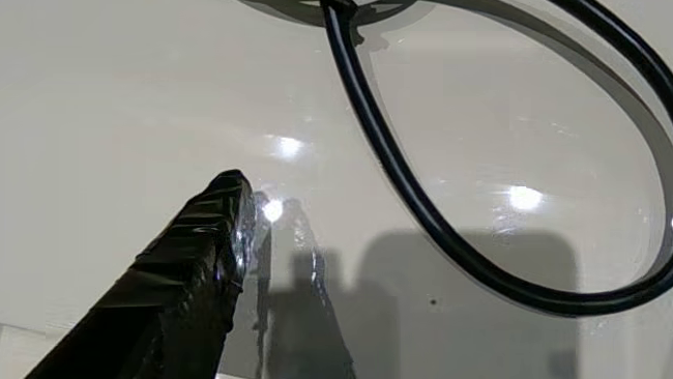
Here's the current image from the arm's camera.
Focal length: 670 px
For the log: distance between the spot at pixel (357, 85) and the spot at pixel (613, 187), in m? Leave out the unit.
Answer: 0.054
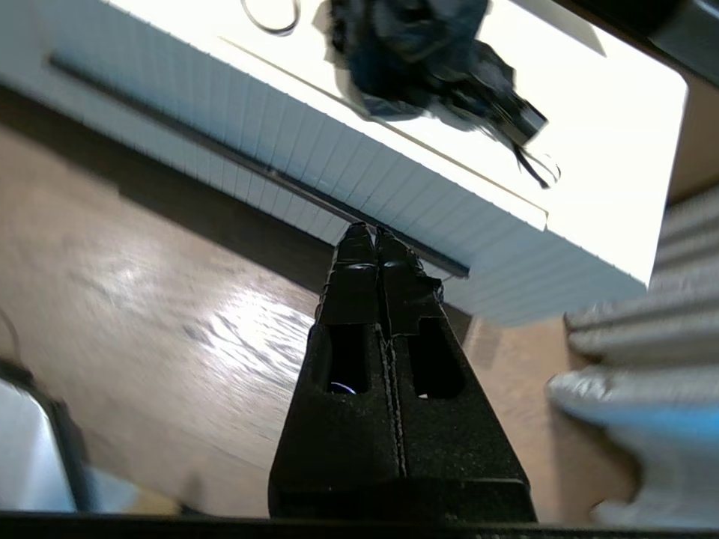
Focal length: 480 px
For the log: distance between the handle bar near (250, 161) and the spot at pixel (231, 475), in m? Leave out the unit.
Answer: 0.483
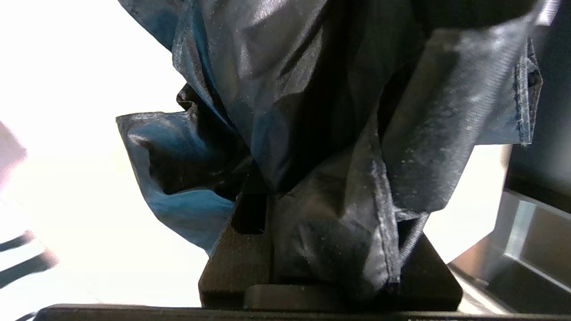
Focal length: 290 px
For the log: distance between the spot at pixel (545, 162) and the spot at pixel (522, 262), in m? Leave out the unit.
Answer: 0.374
